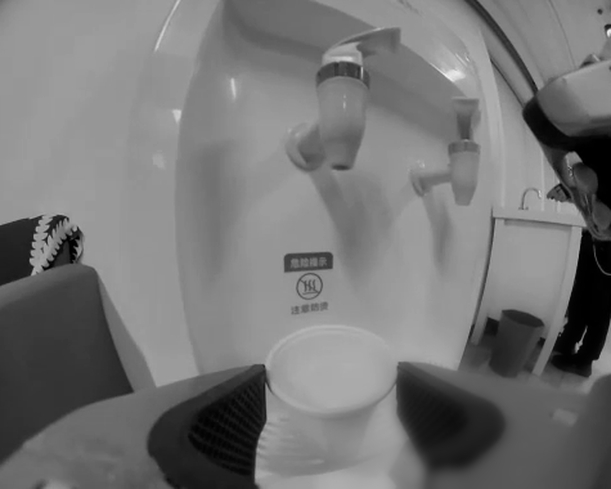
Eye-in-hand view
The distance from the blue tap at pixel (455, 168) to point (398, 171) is eight centimetres.
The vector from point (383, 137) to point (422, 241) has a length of ten centimetres.
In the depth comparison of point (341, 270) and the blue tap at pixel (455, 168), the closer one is point (341, 270).
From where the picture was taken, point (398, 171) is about fifteen centimetres away.
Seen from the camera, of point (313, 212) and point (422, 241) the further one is point (422, 241).
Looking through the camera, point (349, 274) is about fourteen centimetres away.
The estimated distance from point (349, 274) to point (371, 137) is eleven centimetres.
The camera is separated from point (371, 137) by fourteen centimetres.
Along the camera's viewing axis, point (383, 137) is fifteen centimetres out.
